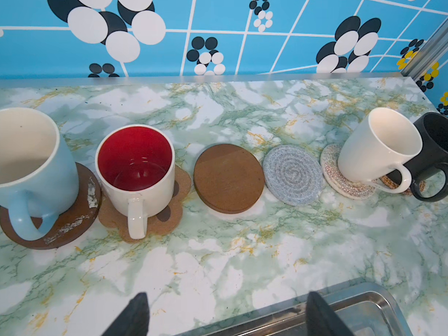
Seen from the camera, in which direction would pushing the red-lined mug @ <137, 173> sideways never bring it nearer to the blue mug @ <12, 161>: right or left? right
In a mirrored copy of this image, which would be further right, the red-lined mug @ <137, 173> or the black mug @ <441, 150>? the red-lined mug
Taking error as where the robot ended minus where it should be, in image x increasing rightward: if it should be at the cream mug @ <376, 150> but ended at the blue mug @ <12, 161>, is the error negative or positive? negative
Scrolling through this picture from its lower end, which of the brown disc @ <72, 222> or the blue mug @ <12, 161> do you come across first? the brown disc
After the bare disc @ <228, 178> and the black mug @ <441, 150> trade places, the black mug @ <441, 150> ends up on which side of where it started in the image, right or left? left
